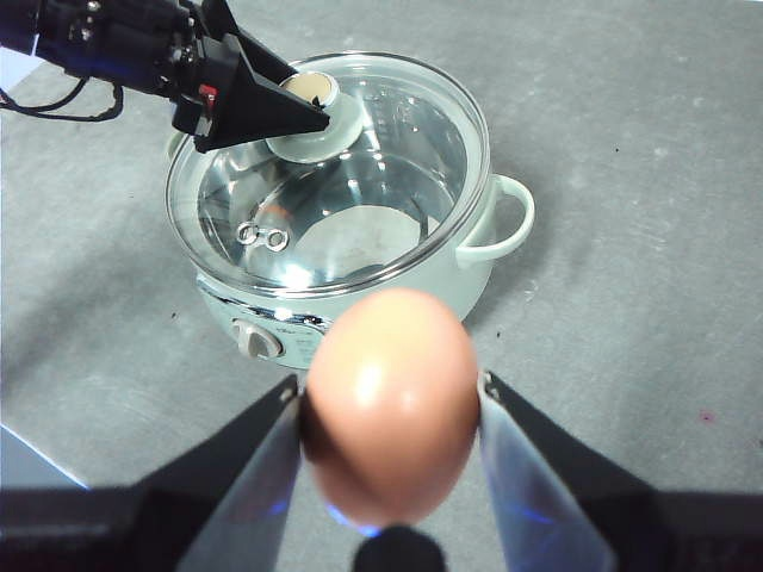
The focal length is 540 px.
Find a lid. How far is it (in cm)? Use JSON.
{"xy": [311, 219], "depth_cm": 52.3}
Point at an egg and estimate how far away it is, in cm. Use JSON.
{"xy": [390, 404], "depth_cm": 10.9}
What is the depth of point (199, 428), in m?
0.441
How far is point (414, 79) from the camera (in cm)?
42.8
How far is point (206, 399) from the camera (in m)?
0.455
